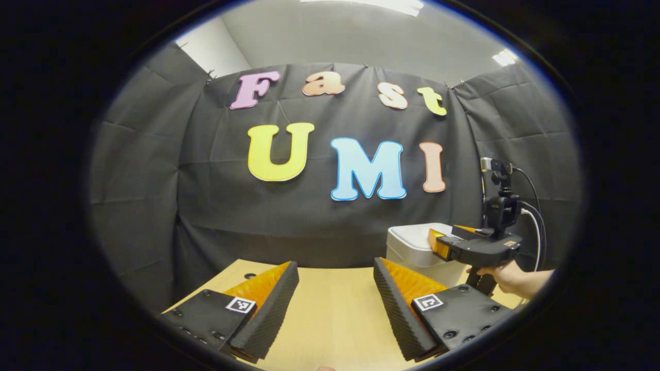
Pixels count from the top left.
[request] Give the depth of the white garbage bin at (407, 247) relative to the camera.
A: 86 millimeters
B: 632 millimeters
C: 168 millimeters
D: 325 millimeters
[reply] D
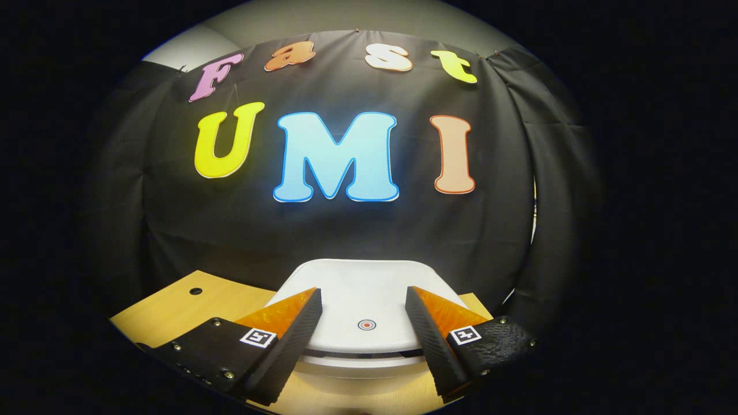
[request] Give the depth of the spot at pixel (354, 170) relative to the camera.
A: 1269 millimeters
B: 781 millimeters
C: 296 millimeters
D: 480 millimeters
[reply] D
